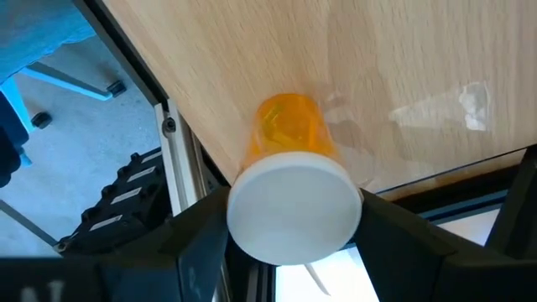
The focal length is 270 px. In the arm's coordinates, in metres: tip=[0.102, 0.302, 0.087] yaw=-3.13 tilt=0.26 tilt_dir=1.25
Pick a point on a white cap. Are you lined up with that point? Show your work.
White cap: at (295, 202)
Going straight down, the gripper lands at: (292, 195)
Offset right in the picture ≈ 0.000 m
Offset up in the picture ≈ 0.014 m (measured in the arm's xy plane; from this camera angle, the point appears below the landing spot)
Picture right, in the arm's axes = (cos(yaw), sin(yaw)) = (cos(-3.13), sin(-3.13)) = (-1.000, -0.012)
Picture up, in the arm's axes = (-sin(yaw), cos(yaw)) = (0.012, -1.000)
Move = offset right × picture right + offset up × picture up = 0.000 × (-1.000, -0.012) + 0.014 × (0.012, -1.000) = (0.000, -0.014) m
Goal = tip + move = (0.102, 0.302) + (0.000, -0.014) = (0.102, 0.288) m
Distance to move = √(0.000² + (-0.014)²) = 0.014 m
Lined up (within 0.02 m)? 0.014 < 0.02, so yes
